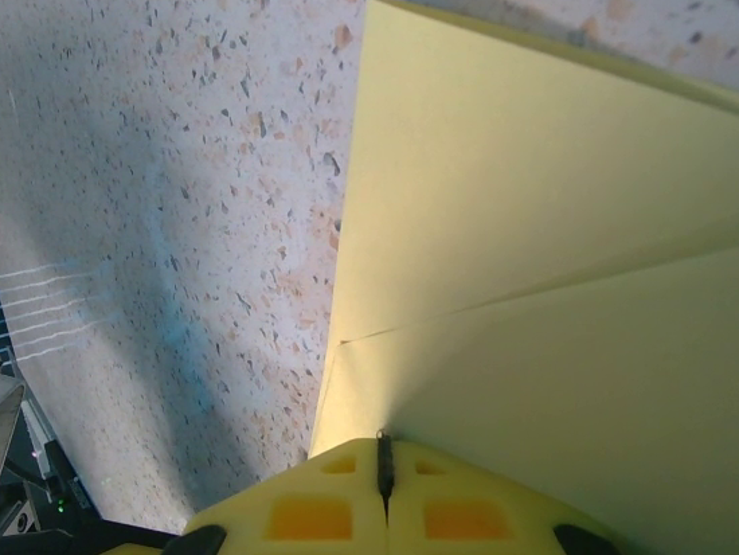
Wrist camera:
point x=269, y=524 depth from viewpoint: 2.6 inches
greater camera distance (point x=493, y=98, point x=78, y=219): Point x=78, y=219
point x=108, y=410 depth value: 11.1 inches
